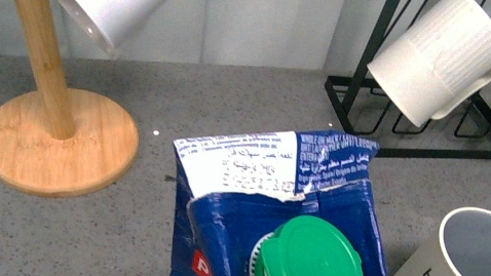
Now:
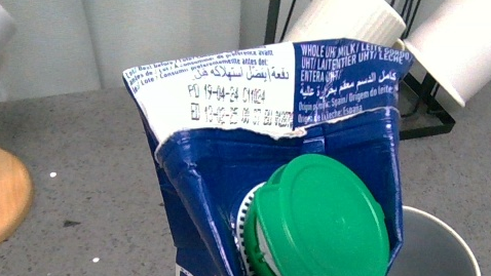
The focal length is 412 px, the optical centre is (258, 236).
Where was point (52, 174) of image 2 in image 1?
[156, 133]
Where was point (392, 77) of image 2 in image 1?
moved
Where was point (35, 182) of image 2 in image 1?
[141, 136]
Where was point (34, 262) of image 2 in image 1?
[138, 206]
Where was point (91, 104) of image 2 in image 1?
[191, 75]
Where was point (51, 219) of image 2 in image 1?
[154, 171]
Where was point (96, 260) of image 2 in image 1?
hidden
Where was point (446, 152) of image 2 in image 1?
out of view
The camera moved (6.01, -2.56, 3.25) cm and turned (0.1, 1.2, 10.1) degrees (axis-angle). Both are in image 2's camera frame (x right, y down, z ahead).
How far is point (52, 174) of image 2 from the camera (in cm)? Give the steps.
Match in image 1: (156, 133)
Lens distortion: small
Without the rotation = (156, 133) rotated by (-0.1, -1.2, -10.1) degrees = (130, 154)
Parallax in x = 130 − 52 = 78 px
Pixels from centre = 130 − 258 = -128 px
Depth = (focal length × move right − pixels from centre × move ahead) / parallax = (412 × 6.01 − (-128) × 3.25) / 78 = (2476.12 − (-416)) / 78 = 2892.12 / 78 = 37.1 cm
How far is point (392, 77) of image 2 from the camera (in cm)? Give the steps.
Match in image 1: it moved, so can't triangulate
Estimated depth ≈ 9.5 cm
